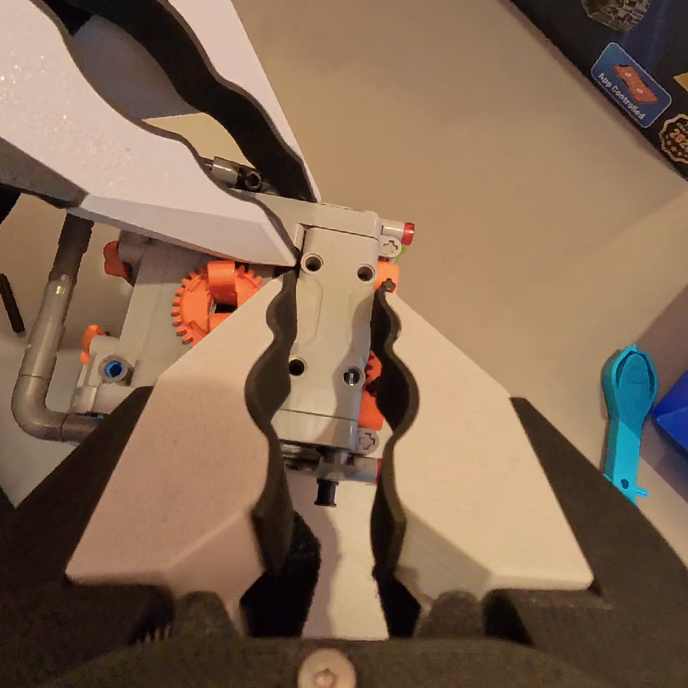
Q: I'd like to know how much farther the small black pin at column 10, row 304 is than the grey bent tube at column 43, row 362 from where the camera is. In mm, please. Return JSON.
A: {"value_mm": 100}
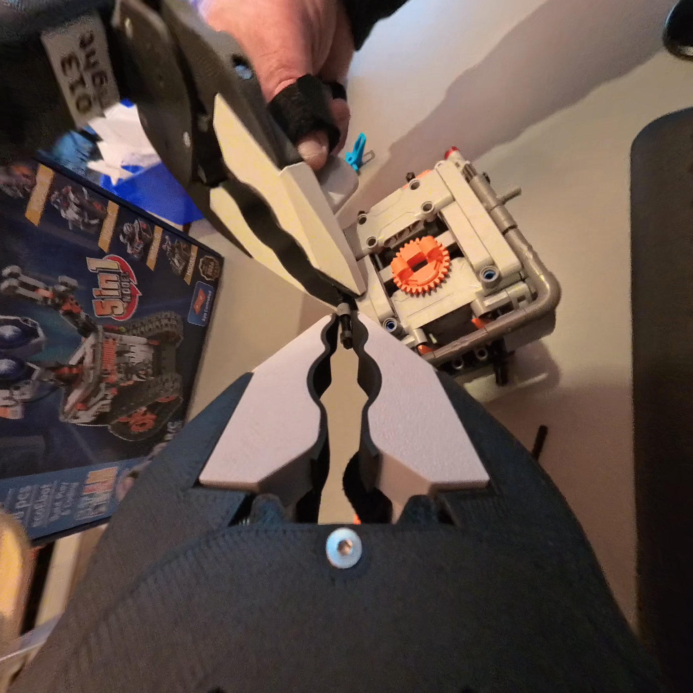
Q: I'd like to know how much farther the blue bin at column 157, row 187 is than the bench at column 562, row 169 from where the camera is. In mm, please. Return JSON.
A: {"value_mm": 137}
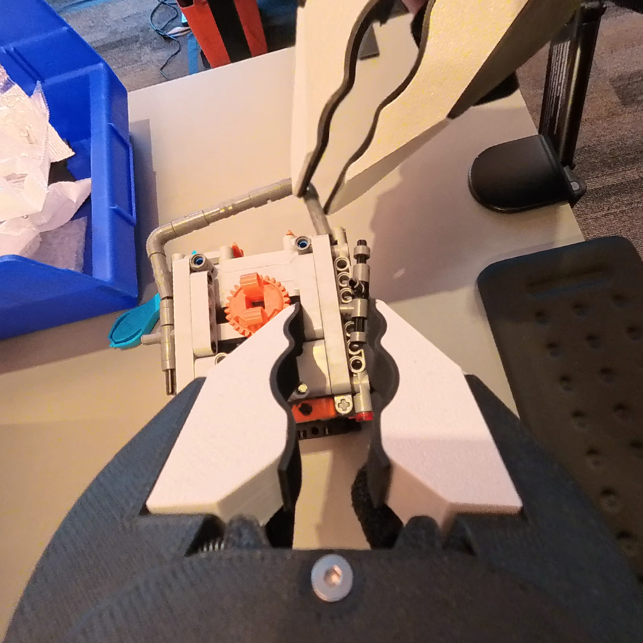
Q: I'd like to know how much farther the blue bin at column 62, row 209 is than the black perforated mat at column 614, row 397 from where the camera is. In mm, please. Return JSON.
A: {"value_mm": 77}
